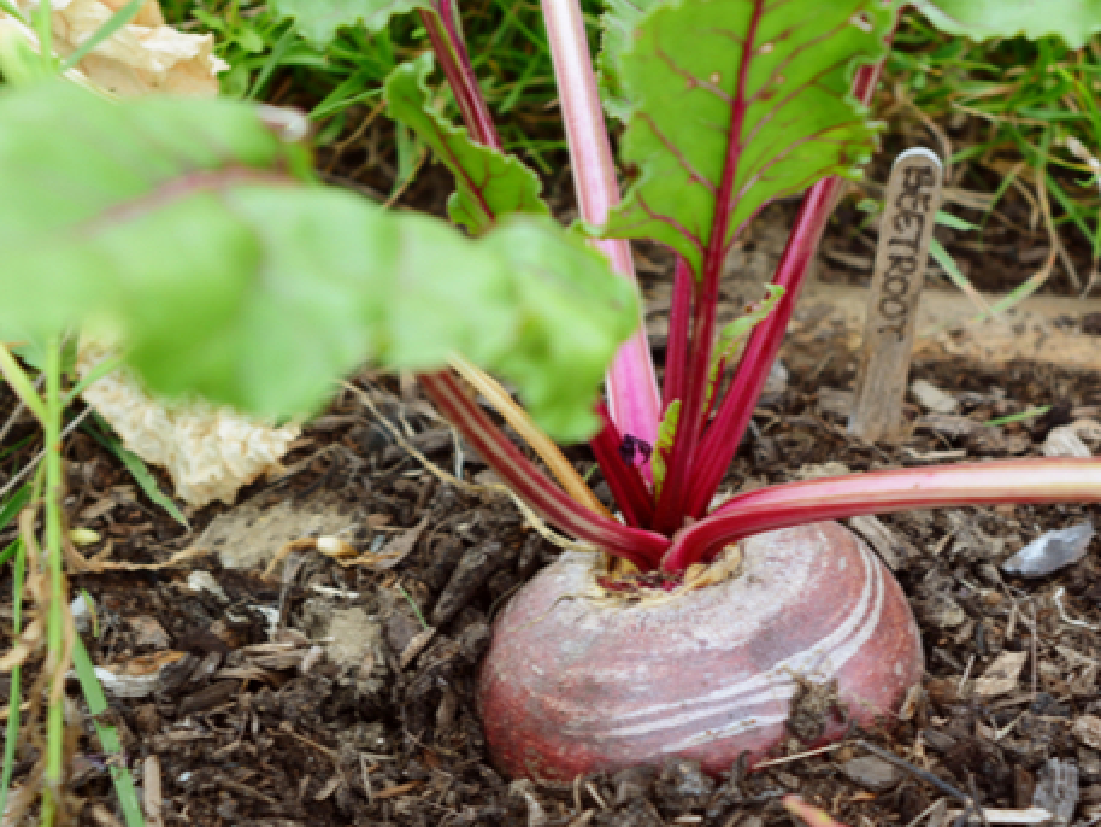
Which of the thin plant stem located at (536,481) and the wooden plant marker is at the front, depth-wise? Reply in plain English.
Answer:
The thin plant stem sits closer.
Quick check: how far is the red-veined stem located at (767,329) from the wooden plant marker located at (897,295)? Reply in plain English.
Answer:
The distance is about 9.1 cm.
Say the depth of the red-veined stem located at (767,329). Reply in plain English.
Answer:
Its depth is about 32.3 cm.
Estimate how far the red beet root located at (697,659) lies from the thin plant stem located at (536,481) in the physical scene. Reply in plain English.
Answer:
It's about 4.6 cm.
At what distance from the camera does the red beet root appear? Reply in plain English.
Answer:
I'd say 30.4 cm.
Can you tell how far the spot at (222,611) is from the camera? Reply in plain English.
Answer:
36.5 cm from the camera.
Which of the spot at (357,317) and the spot at (793,575) is at the greater distance from the camera? Reply in plain English.
Answer:
The spot at (793,575) is the farther one.
